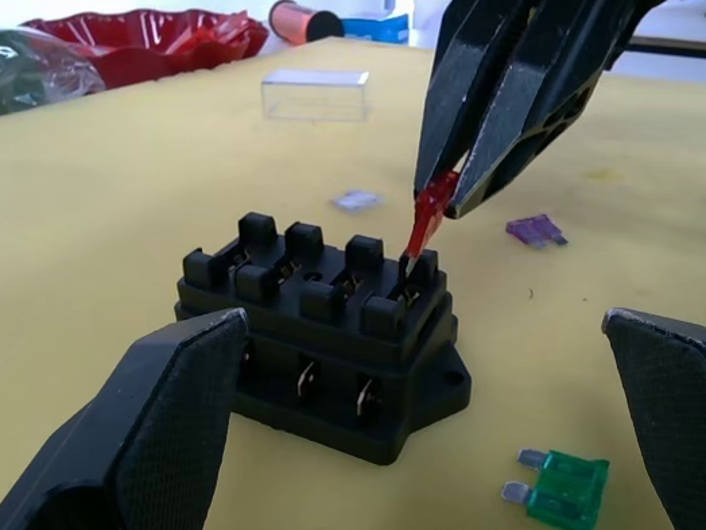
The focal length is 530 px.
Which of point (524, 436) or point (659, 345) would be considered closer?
point (659, 345)

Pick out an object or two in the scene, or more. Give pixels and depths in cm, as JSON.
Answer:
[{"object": "red fuse", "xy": [422, 219], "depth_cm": 11.5}, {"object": "fuse box", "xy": [321, 352], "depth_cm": 12.6}]

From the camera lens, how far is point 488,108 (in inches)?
4.13

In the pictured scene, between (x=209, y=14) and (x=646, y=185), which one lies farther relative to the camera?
(x=209, y=14)

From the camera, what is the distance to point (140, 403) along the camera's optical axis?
0.064 meters

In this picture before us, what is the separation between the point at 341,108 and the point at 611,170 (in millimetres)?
176

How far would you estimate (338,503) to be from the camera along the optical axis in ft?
0.374

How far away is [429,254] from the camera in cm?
13.0

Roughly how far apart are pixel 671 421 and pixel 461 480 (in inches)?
2.09

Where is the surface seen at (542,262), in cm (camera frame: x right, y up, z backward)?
(7.2, 0.1, -19.9)

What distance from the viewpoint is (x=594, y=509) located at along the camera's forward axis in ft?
0.347

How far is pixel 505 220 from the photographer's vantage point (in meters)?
0.229

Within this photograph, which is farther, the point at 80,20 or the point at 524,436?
the point at 80,20

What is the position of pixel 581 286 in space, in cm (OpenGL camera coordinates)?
(8.1, -0.7, -18.4)

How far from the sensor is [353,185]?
0.853ft

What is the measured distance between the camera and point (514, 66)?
10.3 cm

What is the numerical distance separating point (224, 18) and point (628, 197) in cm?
53.5

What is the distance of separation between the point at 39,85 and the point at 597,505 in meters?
0.461
